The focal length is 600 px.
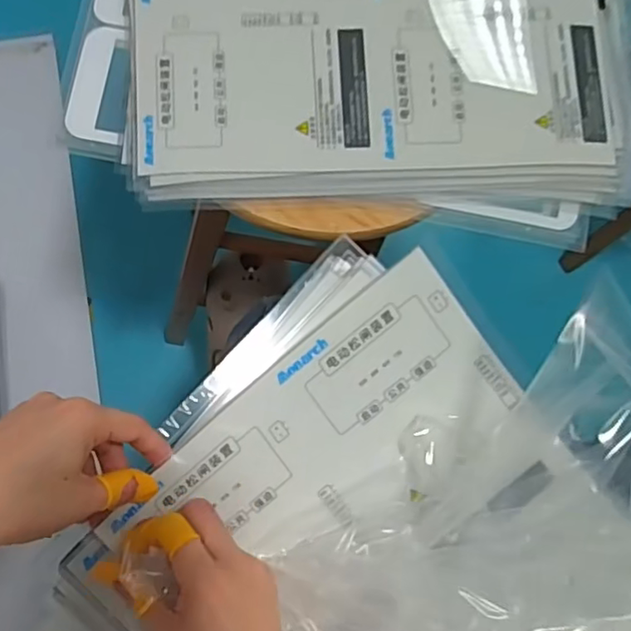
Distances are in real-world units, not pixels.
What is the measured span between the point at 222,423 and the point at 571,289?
101.0 cm

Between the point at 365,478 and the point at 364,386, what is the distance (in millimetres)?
61

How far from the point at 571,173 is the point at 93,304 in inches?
30.98

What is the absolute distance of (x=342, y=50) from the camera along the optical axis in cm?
51.4

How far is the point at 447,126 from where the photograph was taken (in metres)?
0.51

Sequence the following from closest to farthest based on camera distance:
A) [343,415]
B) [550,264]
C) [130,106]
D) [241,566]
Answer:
1. [241,566]
2. [343,415]
3. [130,106]
4. [550,264]

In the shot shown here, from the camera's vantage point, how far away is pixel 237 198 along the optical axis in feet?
1.56

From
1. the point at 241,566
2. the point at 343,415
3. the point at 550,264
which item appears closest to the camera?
the point at 241,566

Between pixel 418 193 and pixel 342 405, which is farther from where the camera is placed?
pixel 418 193

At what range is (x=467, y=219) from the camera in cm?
51.5

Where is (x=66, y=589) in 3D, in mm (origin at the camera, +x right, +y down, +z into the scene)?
(-158, 175, 345)

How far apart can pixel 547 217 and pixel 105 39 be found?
14.82 inches

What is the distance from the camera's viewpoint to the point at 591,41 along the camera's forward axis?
21.92 inches

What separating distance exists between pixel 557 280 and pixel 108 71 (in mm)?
960

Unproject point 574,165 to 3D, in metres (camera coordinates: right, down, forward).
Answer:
(0.192, -0.111, 0.531)

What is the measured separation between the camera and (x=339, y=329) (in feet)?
1.31

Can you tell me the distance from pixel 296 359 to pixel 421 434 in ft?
0.30

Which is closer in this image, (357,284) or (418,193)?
(357,284)

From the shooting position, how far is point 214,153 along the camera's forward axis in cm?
47.2

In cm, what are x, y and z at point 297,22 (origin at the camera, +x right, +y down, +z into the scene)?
(-2.0, -22.7, 51.3)

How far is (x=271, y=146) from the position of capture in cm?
48.2

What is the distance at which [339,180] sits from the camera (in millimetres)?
490

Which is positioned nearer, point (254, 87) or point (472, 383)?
point (472, 383)
